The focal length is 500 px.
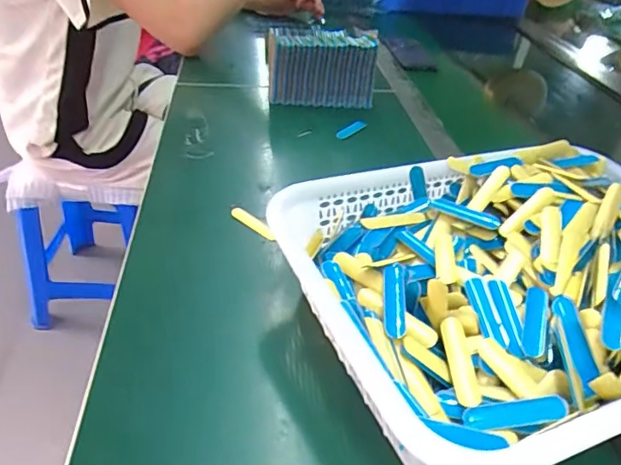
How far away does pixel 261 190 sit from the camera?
55.2 cm

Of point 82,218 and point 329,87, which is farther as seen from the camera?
point 82,218

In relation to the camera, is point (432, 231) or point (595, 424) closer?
point (595, 424)

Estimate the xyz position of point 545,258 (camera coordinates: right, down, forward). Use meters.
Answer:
(0.175, 0.019, 0.364)

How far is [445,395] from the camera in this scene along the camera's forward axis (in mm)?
313

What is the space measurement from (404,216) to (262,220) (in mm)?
151

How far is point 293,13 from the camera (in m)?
1.087

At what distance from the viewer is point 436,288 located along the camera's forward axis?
344 millimetres

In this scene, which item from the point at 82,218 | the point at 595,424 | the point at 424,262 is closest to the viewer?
the point at 595,424

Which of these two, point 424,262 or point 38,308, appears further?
point 38,308

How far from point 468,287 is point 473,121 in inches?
43.71

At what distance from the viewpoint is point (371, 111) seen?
775 mm

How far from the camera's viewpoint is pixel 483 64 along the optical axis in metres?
1.439

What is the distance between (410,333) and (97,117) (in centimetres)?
87.2

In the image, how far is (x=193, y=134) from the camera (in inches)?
24.64

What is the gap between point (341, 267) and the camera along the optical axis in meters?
0.378

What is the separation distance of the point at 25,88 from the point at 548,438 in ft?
3.337

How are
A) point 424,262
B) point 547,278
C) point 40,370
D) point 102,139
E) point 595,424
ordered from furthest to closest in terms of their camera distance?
point 40,370, point 102,139, point 424,262, point 547,278, point 595,424

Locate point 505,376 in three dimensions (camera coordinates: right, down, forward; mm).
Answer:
(125, 93, 315)

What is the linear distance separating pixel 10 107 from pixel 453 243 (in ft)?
2.988

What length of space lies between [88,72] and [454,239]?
0.740m

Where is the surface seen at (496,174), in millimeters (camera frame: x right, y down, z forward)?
(168, -52, 444)

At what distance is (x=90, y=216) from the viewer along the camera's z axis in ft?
4.657
